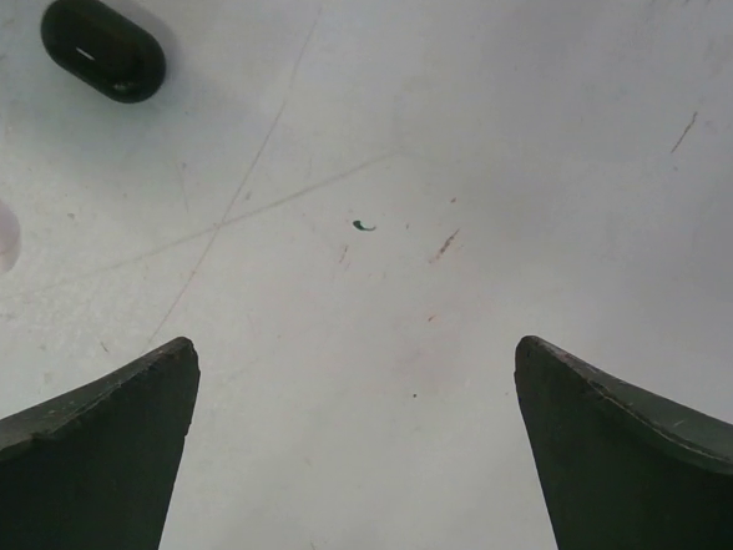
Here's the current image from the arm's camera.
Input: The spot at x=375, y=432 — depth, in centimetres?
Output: 30.0 centimetres or so.
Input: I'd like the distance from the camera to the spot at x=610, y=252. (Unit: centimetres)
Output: It's about 29.3 centimetres away.
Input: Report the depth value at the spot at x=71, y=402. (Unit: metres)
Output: The spot at x=71, y=402 sits about 0.097 metres away.
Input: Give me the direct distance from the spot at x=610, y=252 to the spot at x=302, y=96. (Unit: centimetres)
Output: Roughly 18.7 centimetres in a straight line.
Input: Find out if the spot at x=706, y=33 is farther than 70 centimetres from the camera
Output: no
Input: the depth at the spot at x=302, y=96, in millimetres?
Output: Roughly 290 millimetres from the viewpoint.
